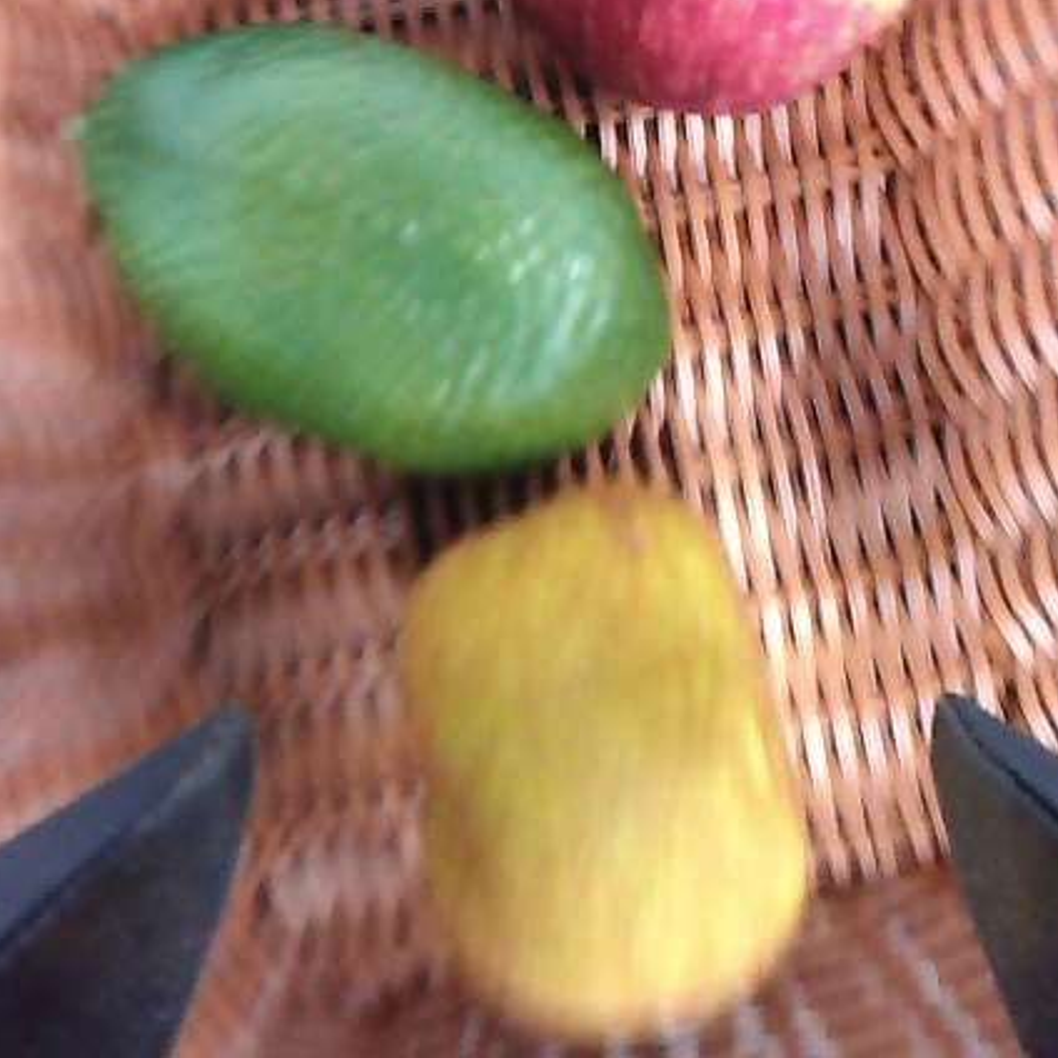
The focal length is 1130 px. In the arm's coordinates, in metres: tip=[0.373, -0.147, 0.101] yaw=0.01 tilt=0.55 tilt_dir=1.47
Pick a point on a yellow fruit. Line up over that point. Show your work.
Yellow fruit: pixel (605, 784)
Where the gripper would land: (597, 725)
Error right in the picture ≈ 0.001 m
Error up in the picture ≈ -0.008 m
Picture right, in the arm's axes = (cos(yaw), sin(yaw)) = (cos(0.01), sin(0.01)) = (1.000, 0.010)
Picture up, in the arm's axes = (-sin(yaw), cos(yaw)) = (-0.010, 1.000)
Move = error right × picture right + error up × picture up = 0.001 × (1.000, 0.010) + (-0.008) × (-0.010, 1.000) = (0.001, -0.008) m
New position = tip + move = (0.373, -0.147) + (0.001, -0.008) = (0.374, -0.155) m
Length of the move = √(0.001² + (-0.008)²) = 0.008 m
Lined up before moving (within 0.02 m)? 0.008 < 0.02, so yes
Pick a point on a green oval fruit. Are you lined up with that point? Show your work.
Green oval fruit: pixel (380, 250)
Where the gripper would land: (597, 725)
Error right in the picture ≈ -0.026 m
Error up in the picture ≈ 0.058 m
Picture right, in the arm's axes = (cos(yaw), sin(yaw)) = (cos(0.01), sin(0.01)) = (1.000, 0.010)
Picture up, in the arm's axes = (-sin(yaw), cos(yaw)) = (-0.010, 1.000)
Move = error right × picture right + error up × picture up = -0.026 × (1.000, 0.010) + 0.058 × (-0.010, 1.000) = (-0.027, 0.058) m
New position = tip + move = (0.373, -0.147) + (-0.027, 0.058) = (0.346, -0.089) m
Length of the move = √((-0.027)² + 0.058²) = 0.064 m
Lined up (within 0.02 m)? 0.064 ≥ 0.02, so no
